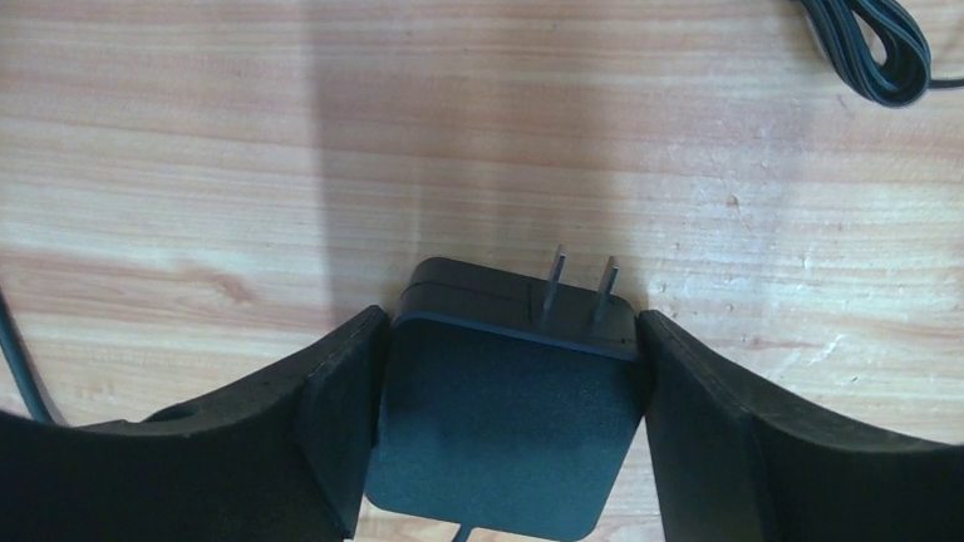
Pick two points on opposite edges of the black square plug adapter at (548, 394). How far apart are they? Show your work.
Real size ≈ 6.0 cm
Edges: (386, 368), (644, 410)
Apparent size = √((644 − 386)² + (410 − 368)²) = 261 px
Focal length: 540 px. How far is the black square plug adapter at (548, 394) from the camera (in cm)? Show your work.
Depth = focal length × real size ÷ apparent size = 540 × 6.0 ÷ 261 = 12.4 cm
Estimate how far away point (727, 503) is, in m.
0.079
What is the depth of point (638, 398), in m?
0.125
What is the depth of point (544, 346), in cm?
12.0
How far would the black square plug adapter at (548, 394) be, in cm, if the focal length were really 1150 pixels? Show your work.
Depth = focal length × real size ÷ apparent size = 1150 × 6.0 ÷ 261 = 26.4 cm
